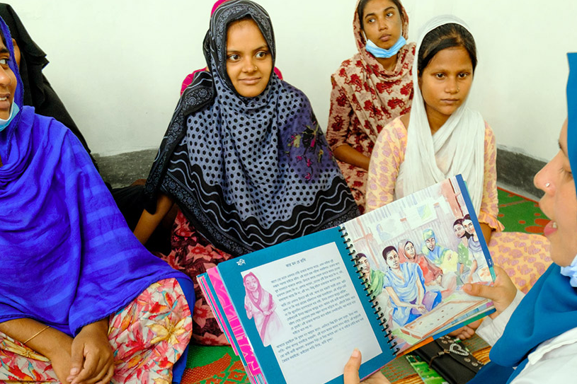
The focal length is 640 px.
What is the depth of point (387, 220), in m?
0.961
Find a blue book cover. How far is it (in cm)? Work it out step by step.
Location: (351, 295)
Endpoints: (236, 351), (478, 232)
Apparent size = sqrt((478 - 236)^2 + (351 - 232)^2) = 270 px
True size: about 39.0 cm
Depth = focal length * true size / apparent size = 640 * 39.0 / 270 = 92.4 cm
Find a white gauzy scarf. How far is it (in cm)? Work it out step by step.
Location: (444, 143)
Endpoints: (440, 179), (444, 15)
Apparent size = sqrt((444 - 440)^2 + (179 - 15)^2) = 164 px
True size: about 41.0 cm
Depth = focal length * true size / apparent size = 640 * 41.0 / 164 = 160.0 cm
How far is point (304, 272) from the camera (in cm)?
88.5
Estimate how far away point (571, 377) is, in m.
0.581
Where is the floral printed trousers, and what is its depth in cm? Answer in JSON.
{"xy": [20, 380], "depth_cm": 122.1}
